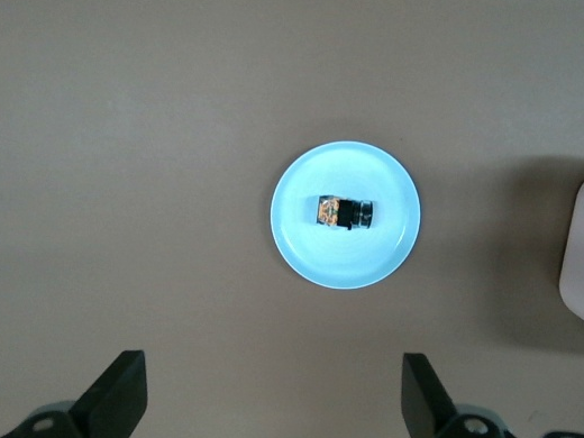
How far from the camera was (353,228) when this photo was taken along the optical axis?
55.6cm

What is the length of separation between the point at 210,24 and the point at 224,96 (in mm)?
88

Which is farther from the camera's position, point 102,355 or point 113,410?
point 102,355

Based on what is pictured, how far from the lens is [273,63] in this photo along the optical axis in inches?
21.14

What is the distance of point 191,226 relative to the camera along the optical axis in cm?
56.9

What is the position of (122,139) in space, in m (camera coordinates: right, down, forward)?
(-0.215, -0.101, 0.556)

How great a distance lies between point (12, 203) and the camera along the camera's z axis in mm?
573

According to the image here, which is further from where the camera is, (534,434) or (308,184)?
(534,434)

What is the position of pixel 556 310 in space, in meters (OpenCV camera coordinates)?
(0.351, 0.122, 0.569)

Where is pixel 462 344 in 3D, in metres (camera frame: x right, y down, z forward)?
(0.228, 0.168, 0.580)

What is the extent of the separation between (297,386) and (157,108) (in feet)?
1.349

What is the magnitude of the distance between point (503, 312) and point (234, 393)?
14.94 inches

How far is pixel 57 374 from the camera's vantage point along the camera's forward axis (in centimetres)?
60.5

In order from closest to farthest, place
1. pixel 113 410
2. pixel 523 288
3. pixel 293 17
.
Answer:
pixel 113 410 < pixel 293 17 < pixel 523 288

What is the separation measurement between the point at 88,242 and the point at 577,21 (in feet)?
2.223

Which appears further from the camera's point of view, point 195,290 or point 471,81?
point 195,290

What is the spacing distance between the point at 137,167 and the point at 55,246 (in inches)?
6.08

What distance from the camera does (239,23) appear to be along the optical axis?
531 millimetres

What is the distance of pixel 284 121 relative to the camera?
1.793 feet

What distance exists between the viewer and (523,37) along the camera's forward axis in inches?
20.56

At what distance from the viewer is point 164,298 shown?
0.584 metres

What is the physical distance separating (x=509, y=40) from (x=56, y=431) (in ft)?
1.950

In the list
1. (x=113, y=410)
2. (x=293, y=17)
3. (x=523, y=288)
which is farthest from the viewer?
(x=523, y=288)
